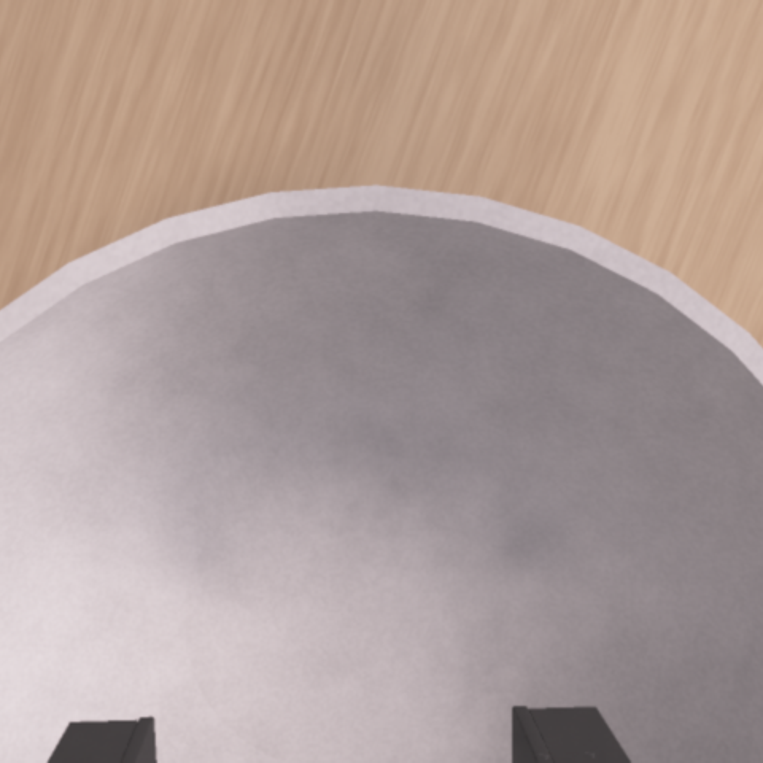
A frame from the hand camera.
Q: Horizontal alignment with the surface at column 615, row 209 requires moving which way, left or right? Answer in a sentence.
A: For alignment with the surface at column 615, row 209, the direction of travel is right.
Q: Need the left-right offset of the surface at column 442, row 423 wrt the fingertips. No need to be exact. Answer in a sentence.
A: With respect to the gripper tips, the lateral displacement of the surface at column 442, row 423 is 0.02m to the right.
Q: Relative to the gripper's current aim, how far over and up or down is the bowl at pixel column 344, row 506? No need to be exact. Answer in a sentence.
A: In the wrist camera view, aligning the jaws with the bowl at pixel column 344, row 506 takes a move of 0.00m to the right and 0.02m up.
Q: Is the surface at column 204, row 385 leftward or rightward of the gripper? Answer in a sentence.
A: The lateral correction needed for the surface at column 204, row 385 is to the left.
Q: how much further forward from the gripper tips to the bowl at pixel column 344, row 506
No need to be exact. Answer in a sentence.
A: The remaining forward travel before the fingers are even with the bowl at pixel column 344, row 506 is 0.05m.
